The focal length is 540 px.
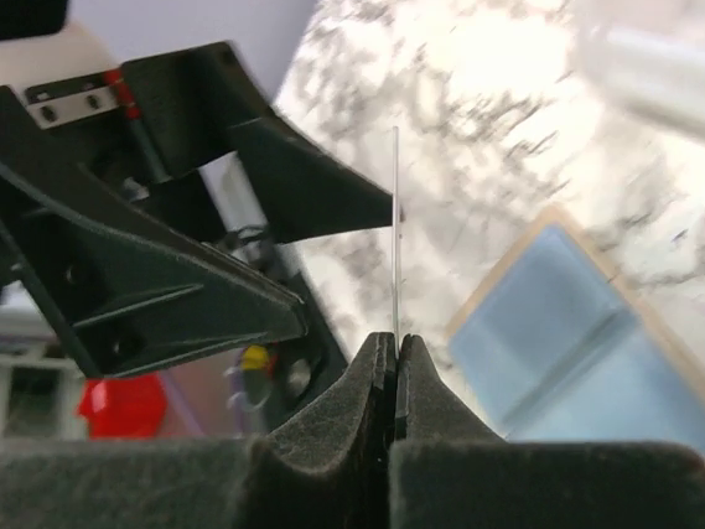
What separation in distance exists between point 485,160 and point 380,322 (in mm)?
138

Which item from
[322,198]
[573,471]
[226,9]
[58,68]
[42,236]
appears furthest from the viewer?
[226,9]

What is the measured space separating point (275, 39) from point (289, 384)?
1.358 ft

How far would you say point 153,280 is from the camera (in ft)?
0.62

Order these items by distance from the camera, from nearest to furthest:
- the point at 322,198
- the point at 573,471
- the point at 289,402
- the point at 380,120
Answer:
the point at 573,471
the point at 322,198
the point at 380,120
the point at 289,402

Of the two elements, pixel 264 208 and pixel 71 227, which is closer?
pixel 71 227

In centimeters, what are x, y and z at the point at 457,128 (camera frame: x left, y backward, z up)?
(-7.2, -35.9, 9.2)

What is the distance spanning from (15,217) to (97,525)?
0.18 m

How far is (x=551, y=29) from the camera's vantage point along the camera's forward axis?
0.995 ft

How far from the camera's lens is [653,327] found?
0.22 m

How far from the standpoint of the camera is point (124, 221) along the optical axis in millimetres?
180

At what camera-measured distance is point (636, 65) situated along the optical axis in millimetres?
208

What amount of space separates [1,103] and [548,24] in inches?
10.71

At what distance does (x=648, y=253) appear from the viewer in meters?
0.23

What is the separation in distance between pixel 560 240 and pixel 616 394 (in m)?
0.09

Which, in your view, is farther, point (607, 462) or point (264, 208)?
point (264, 208)

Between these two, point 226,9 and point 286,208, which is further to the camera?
point 226,9

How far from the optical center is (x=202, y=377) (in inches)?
26.64

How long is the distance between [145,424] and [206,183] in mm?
597

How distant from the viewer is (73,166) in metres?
0.18

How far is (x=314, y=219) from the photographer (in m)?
0.27

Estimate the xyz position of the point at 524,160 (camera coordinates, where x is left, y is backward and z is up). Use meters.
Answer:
(-0.099, -0.301, 0.060)

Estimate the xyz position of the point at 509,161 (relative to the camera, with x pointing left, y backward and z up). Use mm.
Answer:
(-94, -311, 61)
